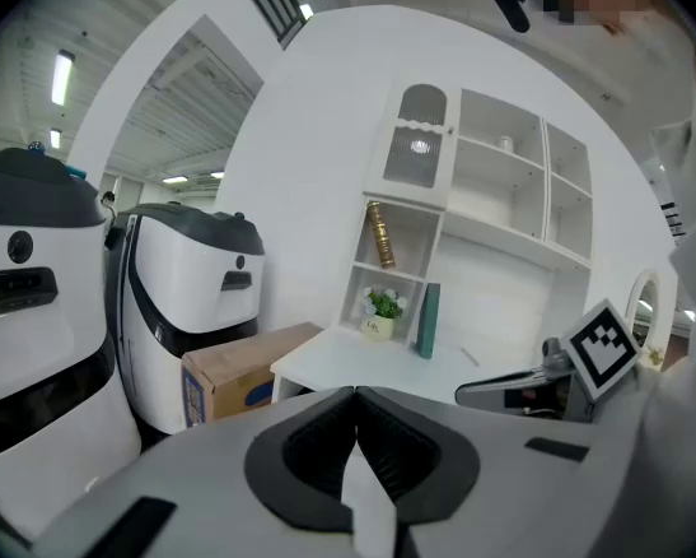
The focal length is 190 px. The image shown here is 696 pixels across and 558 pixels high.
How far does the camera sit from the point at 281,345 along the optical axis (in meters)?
0.611

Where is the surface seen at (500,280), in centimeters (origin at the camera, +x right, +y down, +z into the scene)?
(70.2, -0.2, 74.2)

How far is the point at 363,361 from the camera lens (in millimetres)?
476

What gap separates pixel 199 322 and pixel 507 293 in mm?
1240

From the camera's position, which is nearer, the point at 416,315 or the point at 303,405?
the point at 303,405

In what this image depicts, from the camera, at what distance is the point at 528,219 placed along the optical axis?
23.73 inches

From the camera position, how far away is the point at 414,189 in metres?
0.619

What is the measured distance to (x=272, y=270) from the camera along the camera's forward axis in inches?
40.97

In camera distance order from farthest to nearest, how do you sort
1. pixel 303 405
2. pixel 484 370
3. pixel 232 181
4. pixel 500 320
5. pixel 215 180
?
pixel 215 180, pixel 232 181, pixel 500 320, pixel 484 370, pixel 303 405

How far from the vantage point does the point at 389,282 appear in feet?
2.351

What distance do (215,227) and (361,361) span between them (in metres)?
0.618

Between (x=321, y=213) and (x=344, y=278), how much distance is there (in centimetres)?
45.4

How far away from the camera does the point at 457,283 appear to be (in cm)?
79.7

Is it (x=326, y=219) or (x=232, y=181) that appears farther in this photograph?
(x=232, y=181)

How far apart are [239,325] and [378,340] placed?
1.872 feet

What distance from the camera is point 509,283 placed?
729 mm

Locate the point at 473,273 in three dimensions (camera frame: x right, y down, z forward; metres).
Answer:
(0.572, -0.033, 0.778)

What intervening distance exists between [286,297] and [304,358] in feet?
2.103

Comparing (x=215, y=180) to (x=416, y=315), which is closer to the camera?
(x=416, y=315)

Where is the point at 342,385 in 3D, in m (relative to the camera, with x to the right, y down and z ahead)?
(-0.011, 0.213, 0.351)

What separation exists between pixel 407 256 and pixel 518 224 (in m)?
0.540

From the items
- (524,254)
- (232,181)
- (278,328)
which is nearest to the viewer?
(524,254)

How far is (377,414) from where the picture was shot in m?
0.080
